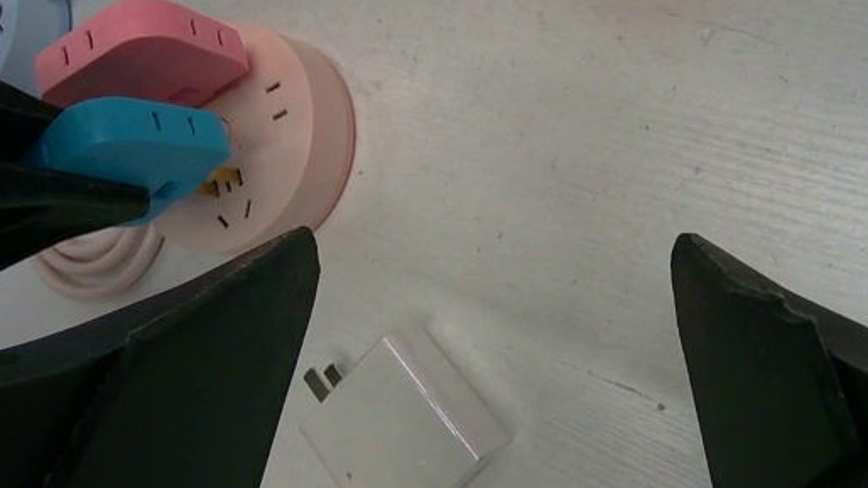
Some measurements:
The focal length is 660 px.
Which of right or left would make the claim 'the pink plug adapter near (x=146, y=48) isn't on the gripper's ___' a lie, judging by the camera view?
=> left
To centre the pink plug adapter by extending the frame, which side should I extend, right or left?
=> left
